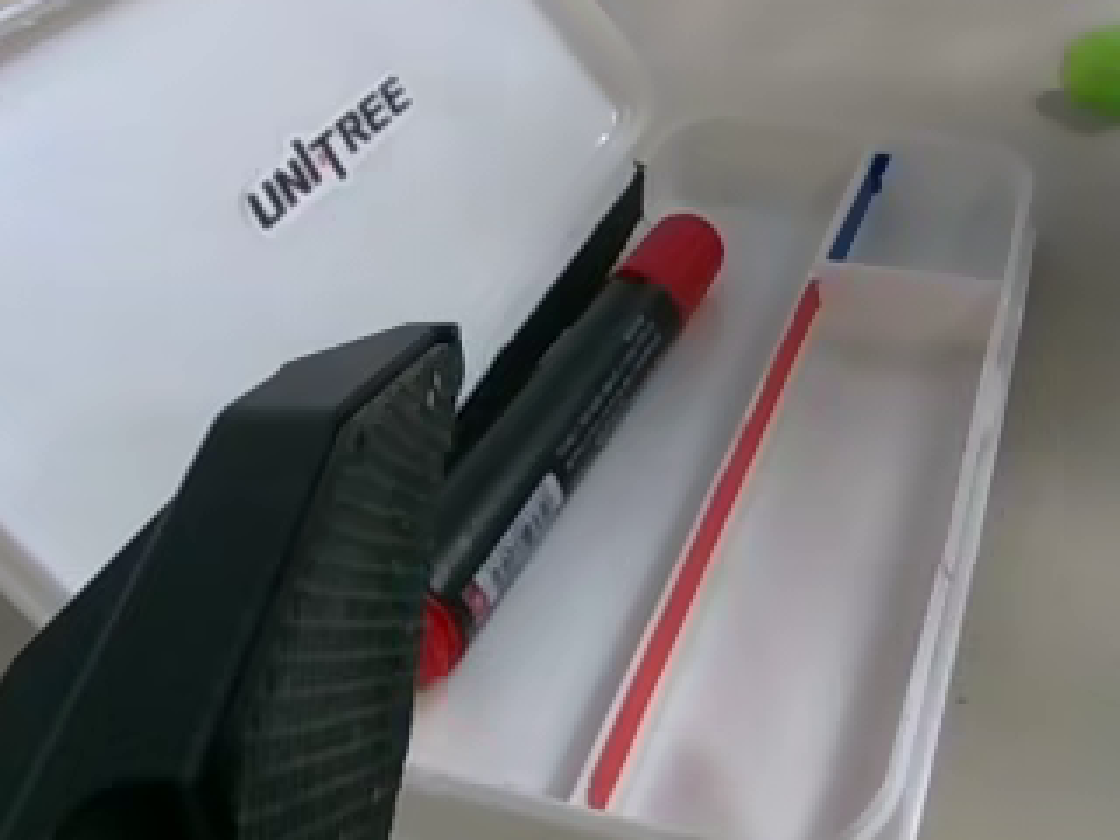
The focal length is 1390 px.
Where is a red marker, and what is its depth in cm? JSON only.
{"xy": [505, 495], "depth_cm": 21.1}
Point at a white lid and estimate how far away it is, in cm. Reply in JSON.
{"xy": [1, 250], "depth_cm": 17.7}
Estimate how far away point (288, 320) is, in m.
0.212
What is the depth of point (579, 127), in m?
0.292
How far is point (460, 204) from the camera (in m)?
0.254
